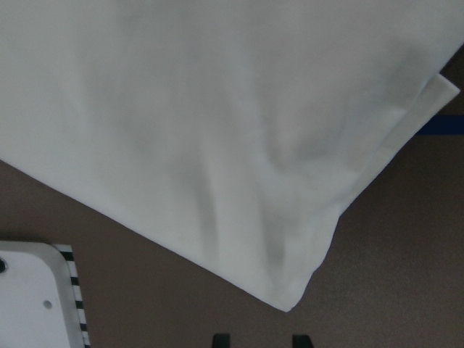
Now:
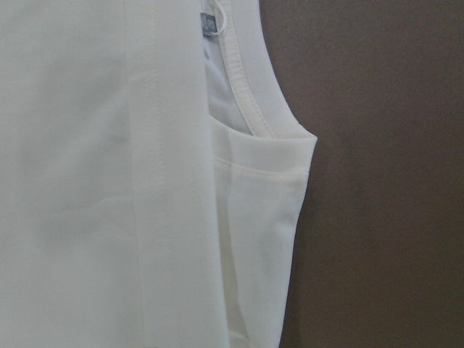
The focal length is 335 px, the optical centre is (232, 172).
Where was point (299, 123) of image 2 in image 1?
out of view
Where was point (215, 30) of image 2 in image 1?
out of view
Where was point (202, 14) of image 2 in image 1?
out of view
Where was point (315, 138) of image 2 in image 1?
out of view
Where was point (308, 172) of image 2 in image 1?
out of view
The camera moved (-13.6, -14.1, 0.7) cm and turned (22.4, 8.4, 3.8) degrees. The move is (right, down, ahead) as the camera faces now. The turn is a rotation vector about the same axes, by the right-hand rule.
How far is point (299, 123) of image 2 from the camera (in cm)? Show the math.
In image 1: out of view, so can't triangulate
Depth ~ 20.4 cm
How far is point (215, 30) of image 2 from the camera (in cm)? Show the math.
In image 1: out of view, so can't triangulate
Depth ~ 21.0 cm
